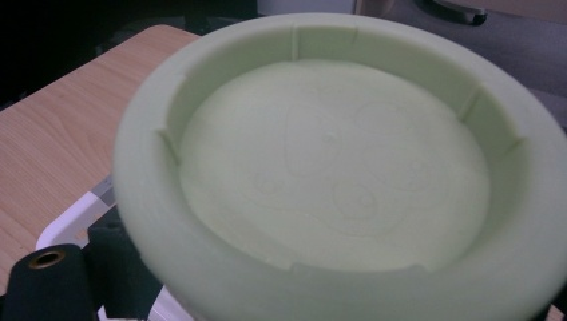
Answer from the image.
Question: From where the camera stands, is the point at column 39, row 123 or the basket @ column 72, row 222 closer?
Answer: the basket @ column 72, row 222

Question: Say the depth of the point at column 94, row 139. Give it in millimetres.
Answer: 332 mm

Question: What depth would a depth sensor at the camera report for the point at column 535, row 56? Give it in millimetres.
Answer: 1447 mm

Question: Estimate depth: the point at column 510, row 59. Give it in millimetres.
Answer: 1438 mm

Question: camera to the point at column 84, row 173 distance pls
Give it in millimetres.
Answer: 303 mm

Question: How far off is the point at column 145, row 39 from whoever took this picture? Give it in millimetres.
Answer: 468 mm

